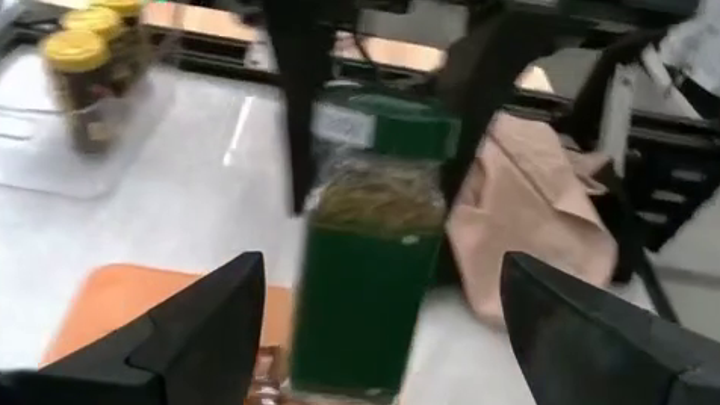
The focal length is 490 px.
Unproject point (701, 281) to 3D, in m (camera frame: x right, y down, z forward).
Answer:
(1.196, 0.279, 1.753)

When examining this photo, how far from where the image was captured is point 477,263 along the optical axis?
0.424m

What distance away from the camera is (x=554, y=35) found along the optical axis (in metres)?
0.146

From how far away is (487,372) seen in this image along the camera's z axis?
390mm

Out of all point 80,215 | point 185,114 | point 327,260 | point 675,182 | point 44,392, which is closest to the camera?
point 44,392

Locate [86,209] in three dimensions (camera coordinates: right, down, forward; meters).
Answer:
(-0.245, 0.006, 0.429)

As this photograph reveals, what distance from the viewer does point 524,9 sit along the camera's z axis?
0.463 feet

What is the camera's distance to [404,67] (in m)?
0.682

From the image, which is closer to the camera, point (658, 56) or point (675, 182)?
point (675, 182)

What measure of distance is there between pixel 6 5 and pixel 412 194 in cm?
280.5

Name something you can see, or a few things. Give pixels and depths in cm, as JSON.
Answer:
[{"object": "green-lidded spice jar", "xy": [368, 271], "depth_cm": 14.1}]

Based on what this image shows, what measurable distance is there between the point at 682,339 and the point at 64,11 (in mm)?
751

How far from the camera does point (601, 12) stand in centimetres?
14.6

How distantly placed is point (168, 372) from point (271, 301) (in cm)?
27.9

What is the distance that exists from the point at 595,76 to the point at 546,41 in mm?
523

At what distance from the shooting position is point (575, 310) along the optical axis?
0.261ft

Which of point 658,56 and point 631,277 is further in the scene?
point 658,56

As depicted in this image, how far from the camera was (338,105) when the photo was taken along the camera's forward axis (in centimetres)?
13.6
